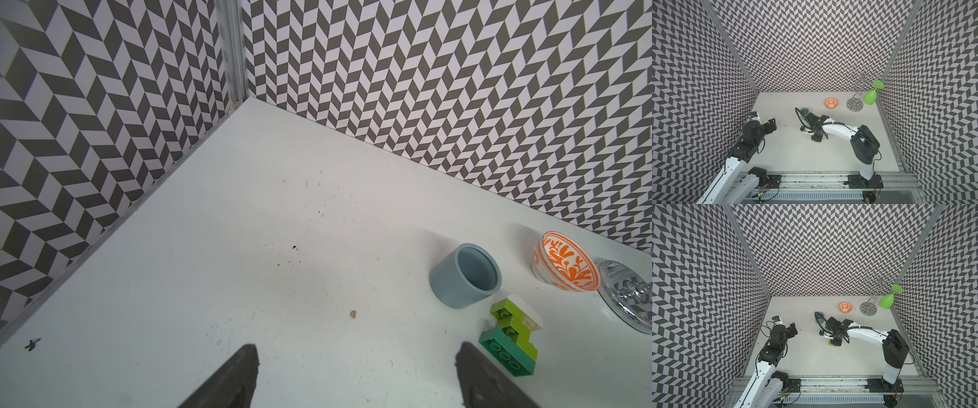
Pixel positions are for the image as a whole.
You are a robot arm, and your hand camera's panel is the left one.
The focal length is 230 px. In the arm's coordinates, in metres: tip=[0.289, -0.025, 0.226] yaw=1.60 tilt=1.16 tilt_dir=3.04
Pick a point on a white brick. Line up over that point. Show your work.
White brick: pixel (532, 312)
Where the gripper would land: (294, 388)
Offset right in the image ≈ 0.364 m
Offset up in the image ≈ 0.099 m
Image right, in the arm's axes = (cos(yaw), sin(yaw)) = (cos(1.60), sin(1.60)) = (-0.029, 1.000)
Image up, in the arm's axes = (-sin(yaw), cos(yaw)) = (-1.000, -0.029)
Move = offset right * image right + offset up * image up = 0.364 * (-0.029, 1.000) + 0.099 * (-1.000, -0.029) = (-0.110, 0.361) m
Goal = tip + move = (0.289, -0.025) + (-0.110, 0.361) = (0.179, 0.336) m
Length of the move = sqrt((-0.110)^2 + 0.361^2) = 0.377 m
Already lined up (within 0.02 m)? 0.377 >= 0.02, so no
